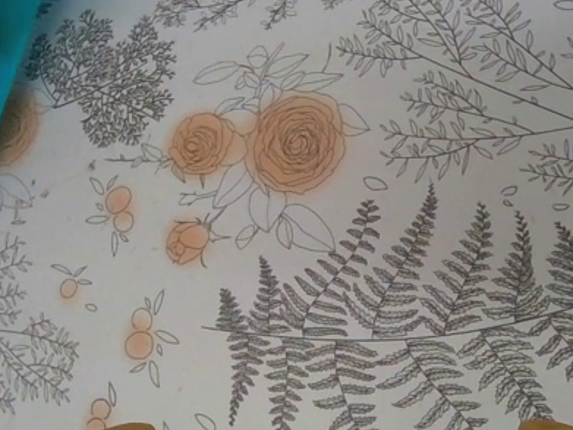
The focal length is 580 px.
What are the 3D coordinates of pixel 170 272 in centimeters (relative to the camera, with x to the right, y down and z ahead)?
(-4.5, 2.3, 23.1)

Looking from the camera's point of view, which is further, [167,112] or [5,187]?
[5,187]

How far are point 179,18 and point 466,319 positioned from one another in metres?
0.174

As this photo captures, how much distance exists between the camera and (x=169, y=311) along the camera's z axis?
0.745 feet

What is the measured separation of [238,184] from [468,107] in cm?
9.1

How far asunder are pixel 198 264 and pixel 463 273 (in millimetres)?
100

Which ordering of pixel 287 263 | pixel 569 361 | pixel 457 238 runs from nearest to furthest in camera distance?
1. pixel 569 361
2. pixel 457 238
3. pixel 287 263

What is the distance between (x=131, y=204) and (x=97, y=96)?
55 mm

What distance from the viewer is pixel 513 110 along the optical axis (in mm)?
193

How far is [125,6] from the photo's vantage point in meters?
0.269

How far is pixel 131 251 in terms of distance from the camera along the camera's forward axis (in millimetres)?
240

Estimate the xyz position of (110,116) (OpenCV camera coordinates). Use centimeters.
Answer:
(-7.6, -4.2, 25.9)

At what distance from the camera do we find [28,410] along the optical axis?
242 millimetres

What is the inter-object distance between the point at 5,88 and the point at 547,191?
0.227 meters

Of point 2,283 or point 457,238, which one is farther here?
point 2,283

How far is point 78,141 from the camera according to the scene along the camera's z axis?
0.263 meters

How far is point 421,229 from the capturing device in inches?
7.74

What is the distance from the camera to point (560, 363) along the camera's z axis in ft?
0.561

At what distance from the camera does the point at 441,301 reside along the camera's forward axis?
189mm

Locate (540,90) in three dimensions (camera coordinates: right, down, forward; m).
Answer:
(0.086, -0.042, 0.192)

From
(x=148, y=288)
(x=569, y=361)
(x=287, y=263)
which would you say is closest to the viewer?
(x=569, y=361)

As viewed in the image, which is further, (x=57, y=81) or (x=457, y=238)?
(x=57, y=81)

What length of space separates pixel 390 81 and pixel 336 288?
0.079 meters
